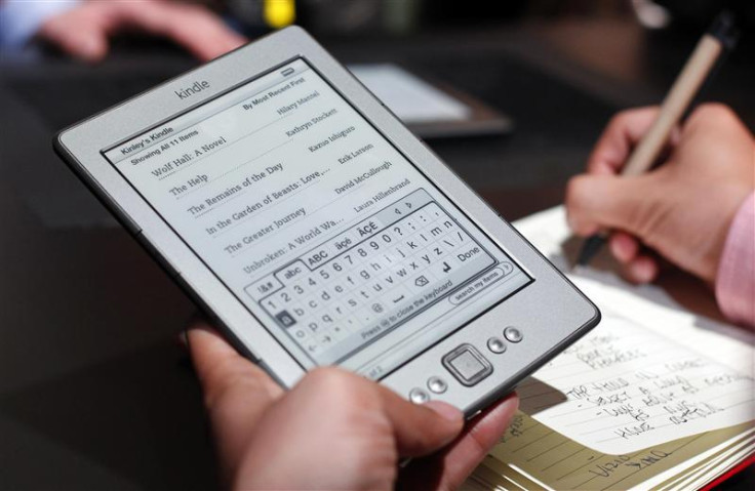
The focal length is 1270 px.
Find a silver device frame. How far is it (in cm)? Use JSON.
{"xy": [227, 72], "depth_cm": 46.8}
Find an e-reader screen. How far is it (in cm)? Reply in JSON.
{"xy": [318, 221], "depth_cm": 44.3}
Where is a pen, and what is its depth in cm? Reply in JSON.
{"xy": [673, 110], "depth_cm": 58.4}
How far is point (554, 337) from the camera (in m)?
0.430
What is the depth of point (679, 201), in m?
0.549
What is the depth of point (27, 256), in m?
0.553
